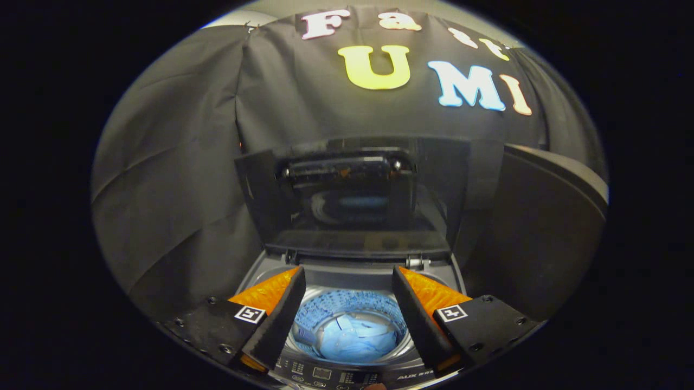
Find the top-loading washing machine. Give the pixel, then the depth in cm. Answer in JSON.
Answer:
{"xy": [271, 266], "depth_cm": 28.6}

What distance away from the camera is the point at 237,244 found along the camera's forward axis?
2.010 feet

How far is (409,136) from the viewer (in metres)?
0.191

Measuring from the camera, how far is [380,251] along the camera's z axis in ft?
0.878

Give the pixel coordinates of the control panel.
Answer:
(325,374)

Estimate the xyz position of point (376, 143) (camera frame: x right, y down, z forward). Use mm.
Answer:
(28, -80, 200)

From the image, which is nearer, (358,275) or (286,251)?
(358,275)

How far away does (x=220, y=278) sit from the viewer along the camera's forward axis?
0.521m

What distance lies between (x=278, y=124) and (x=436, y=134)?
67.3cm

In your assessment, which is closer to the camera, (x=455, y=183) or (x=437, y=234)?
(x=455, y=183)

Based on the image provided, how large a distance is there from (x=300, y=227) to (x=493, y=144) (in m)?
0.902

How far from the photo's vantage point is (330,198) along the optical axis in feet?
0.800

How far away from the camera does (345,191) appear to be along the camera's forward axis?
234 mm

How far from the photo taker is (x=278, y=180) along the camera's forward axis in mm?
241

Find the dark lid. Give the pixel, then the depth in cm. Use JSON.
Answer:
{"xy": [352, 195], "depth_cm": 23.5}

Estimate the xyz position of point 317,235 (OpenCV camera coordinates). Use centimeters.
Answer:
(-5.6, 6.3, 28.1)

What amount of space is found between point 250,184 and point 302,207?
10.2cm

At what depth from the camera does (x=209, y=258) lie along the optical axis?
491 mm

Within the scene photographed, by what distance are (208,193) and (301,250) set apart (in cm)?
50.9
